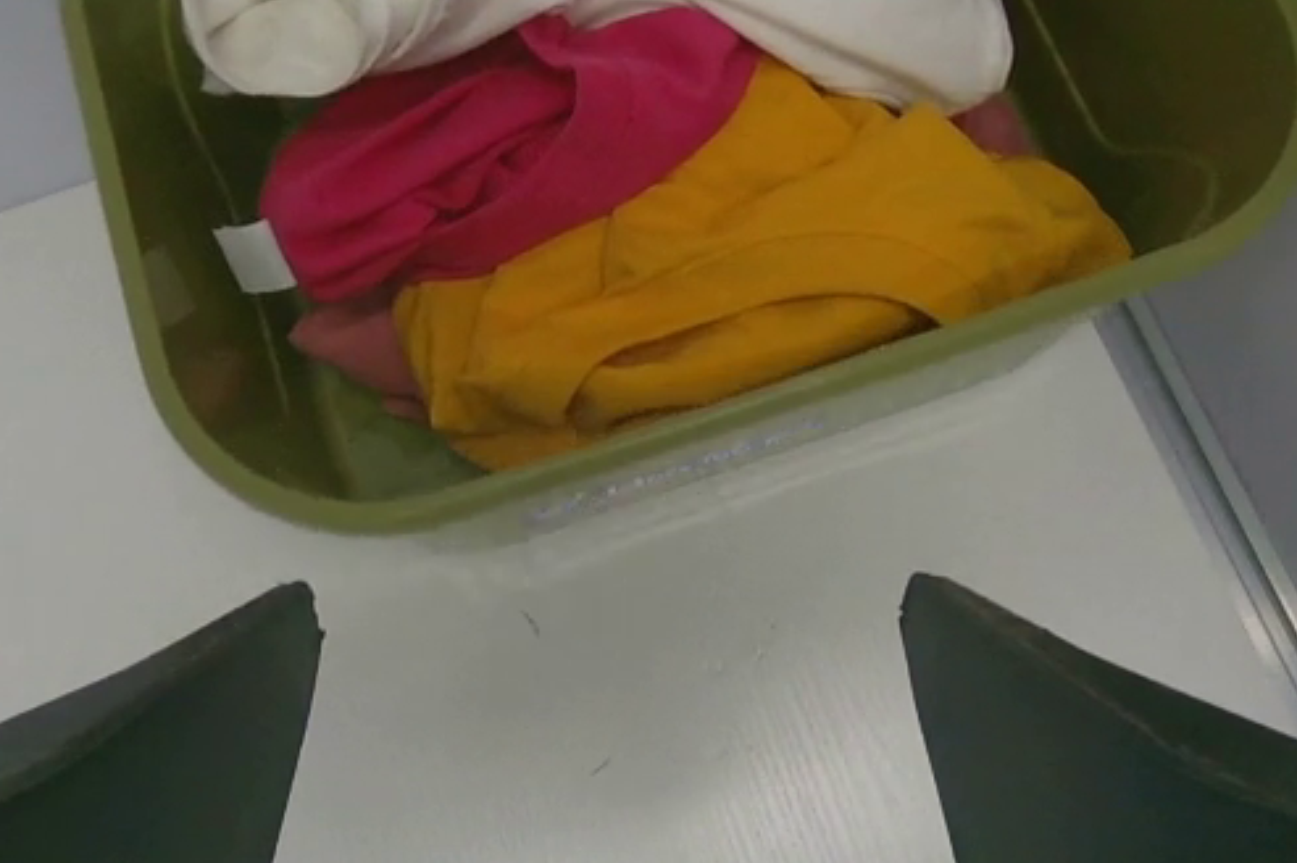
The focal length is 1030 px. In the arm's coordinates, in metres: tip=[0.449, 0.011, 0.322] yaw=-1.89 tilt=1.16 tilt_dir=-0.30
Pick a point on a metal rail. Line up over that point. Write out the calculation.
Metal rail: pixel (1245, 553)
Going straight down, the gripper lands at: (642, 722)
Offset right in the image ≈ 0.273 m
Offset up in the image ≈ 0.075 m
Image right, in the arm's axes = (cos(yaw), sin(yaw)) = (cos(-1.89), sin(-1.89)) = (-0.314, -0.949)
Image up, in the arm's axes = (-sin(yaw), cos(yaw)) = (0.949, -0.314)
Move = offset right * image right + offset up * image up = 0.273 * (-0.314, -0.949) + 0.075 * (0.949, -0.314) = (-0.015, -0.283) m
Target = tip + move = (0.449, 0.011) + (-0.015, -0.283) = (0.434, -0.272) m
Length of the move = sqrt((-0.015)^2 + (-0.283)^2) = 0.283 m
Lined up to begin with (within 0.02 m)? 0.283 >= 0.02, so no
